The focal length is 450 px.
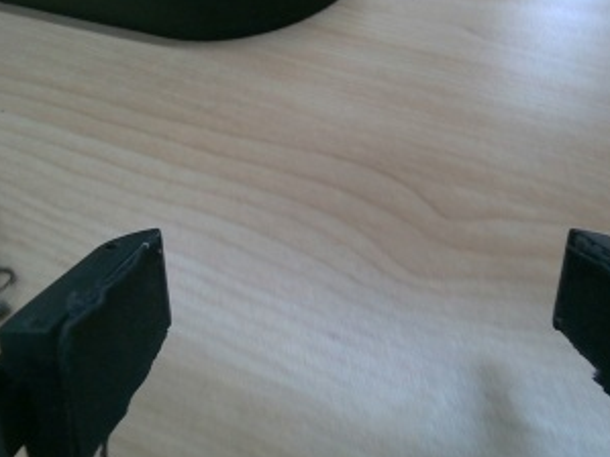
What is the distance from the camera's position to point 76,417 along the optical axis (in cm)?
6.3

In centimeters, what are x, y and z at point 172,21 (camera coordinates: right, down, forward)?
(-6.6, -10.4, 22.2)

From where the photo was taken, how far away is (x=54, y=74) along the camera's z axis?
22.7cm

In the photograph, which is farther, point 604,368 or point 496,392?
point 496,392

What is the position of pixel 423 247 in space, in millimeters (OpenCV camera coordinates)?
(39, 6, 146)

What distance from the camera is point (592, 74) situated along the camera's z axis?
0.591ft

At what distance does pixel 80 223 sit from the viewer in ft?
0.562

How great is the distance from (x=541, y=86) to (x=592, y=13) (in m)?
0.061

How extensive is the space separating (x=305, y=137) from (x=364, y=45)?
0.064 m

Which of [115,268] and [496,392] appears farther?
[496,392]

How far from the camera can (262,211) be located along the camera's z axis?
16.3 cm

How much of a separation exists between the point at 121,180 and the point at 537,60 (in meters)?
0.184

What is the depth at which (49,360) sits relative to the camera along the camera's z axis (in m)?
0.060

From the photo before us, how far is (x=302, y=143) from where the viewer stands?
0.587 feet

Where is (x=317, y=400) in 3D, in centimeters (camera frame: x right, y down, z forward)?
(0.4, 4.8, 12.4)

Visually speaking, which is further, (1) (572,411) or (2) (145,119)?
(2) (145,119)

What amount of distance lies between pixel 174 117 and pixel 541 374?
17.1 centimetres

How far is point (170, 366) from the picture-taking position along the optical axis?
0.135 m

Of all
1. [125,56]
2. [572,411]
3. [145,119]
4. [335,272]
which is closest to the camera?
[572,411]

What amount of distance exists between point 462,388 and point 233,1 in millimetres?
191

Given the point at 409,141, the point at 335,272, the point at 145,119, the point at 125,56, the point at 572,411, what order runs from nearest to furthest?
the point at 572,411
the point at 335,272
the point at 409,141
the point at 145,119
the point at 125,56

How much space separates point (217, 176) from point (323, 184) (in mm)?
42

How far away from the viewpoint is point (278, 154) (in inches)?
6.99
